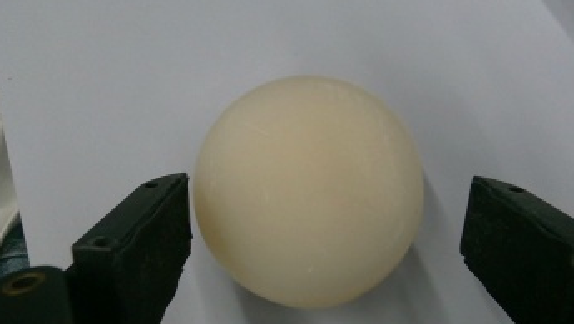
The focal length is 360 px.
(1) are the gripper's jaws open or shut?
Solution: open
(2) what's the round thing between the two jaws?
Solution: it's a smooth, plain ball-like object, but i can't tell exactly what it is.
(3) Is point [287, 83] in excess of 24 centimetres from the lens? Write 1 for yes and 0 for no.
Solution: 0
(4) Calculate the distance from point [298, 58] to point [160, 88]. Say it as you would aloud.
Solution: six centimetres
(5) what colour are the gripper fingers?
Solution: black
(6) Which is further off, point [270, 306] or the spot at [308, 190]?
Solution: point [270, 306]
(7) Estimate, in the real 3D scene, the distance from the spot at [308, 190] to point [138, 37]. Say it as you would aloud.
Solution: eleven centimetres
